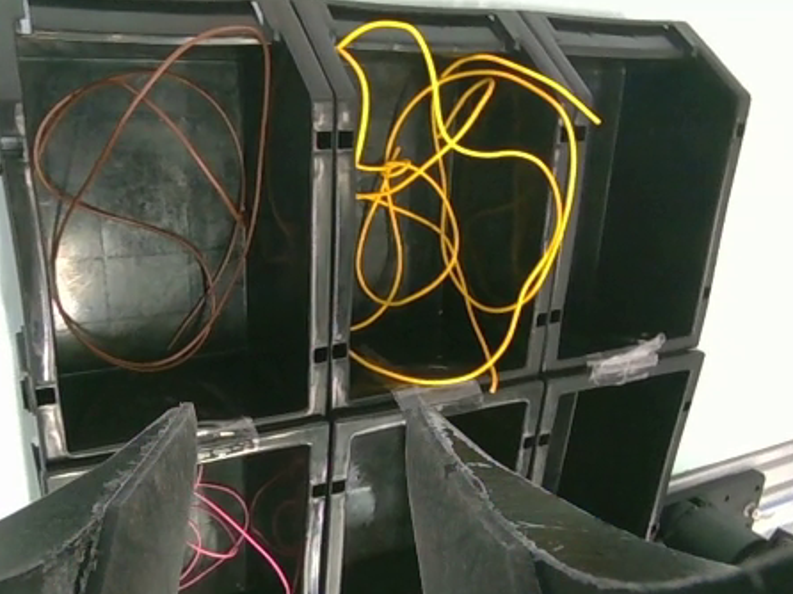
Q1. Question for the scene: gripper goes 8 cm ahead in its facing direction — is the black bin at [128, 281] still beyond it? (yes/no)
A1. Yes.

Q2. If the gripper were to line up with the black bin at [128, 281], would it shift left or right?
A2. Left.

